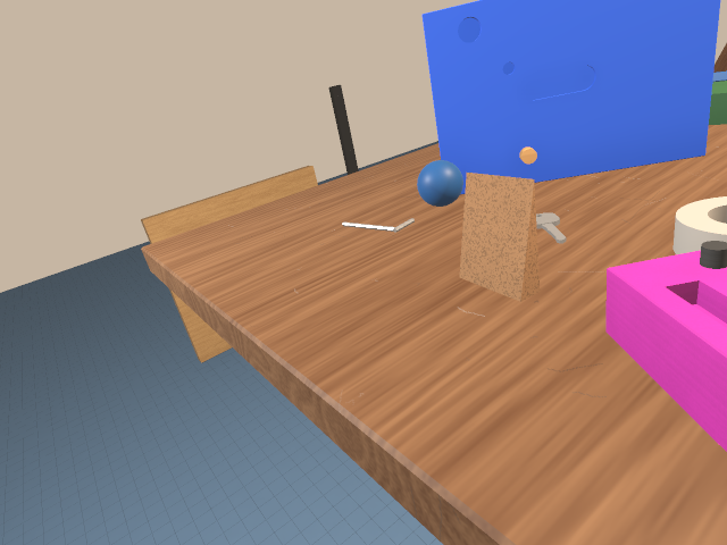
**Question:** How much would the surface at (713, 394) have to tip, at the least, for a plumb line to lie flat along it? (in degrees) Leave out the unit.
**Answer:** 0

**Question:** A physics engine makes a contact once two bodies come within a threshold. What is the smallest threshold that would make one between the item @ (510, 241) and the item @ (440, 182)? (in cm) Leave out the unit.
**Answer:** 12.3

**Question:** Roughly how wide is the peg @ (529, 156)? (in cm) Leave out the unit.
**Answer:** 1.3

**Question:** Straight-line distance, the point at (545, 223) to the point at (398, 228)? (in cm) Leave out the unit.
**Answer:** 11.1

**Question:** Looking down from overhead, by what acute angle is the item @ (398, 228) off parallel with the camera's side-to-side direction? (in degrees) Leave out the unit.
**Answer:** 44

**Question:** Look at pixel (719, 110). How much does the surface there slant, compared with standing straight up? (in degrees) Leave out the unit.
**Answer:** 0

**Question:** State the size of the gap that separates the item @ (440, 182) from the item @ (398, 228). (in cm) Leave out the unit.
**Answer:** 2.6

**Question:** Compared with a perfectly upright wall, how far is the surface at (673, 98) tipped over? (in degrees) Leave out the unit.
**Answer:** 0

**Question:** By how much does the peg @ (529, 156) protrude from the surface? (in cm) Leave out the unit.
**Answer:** 1.0

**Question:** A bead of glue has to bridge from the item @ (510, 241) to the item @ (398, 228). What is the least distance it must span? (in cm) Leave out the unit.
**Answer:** 10.3

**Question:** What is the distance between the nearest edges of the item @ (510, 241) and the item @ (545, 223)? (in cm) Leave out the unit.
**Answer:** 5.4

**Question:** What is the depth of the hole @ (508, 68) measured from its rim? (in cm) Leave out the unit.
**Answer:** 0.5

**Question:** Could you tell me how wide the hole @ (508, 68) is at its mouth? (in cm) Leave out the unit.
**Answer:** 1.0

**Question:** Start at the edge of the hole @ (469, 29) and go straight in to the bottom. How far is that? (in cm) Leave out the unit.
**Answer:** 0.9

